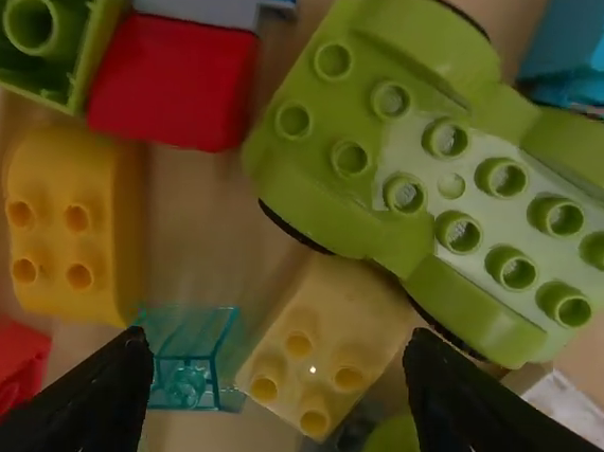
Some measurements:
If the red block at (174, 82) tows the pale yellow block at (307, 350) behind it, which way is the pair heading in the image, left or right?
Left
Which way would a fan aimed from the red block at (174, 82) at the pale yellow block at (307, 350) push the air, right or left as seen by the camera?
Right
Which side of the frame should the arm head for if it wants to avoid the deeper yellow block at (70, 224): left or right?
Right
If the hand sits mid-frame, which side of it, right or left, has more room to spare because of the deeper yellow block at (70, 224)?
Right
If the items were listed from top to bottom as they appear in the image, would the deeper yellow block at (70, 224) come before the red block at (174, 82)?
No
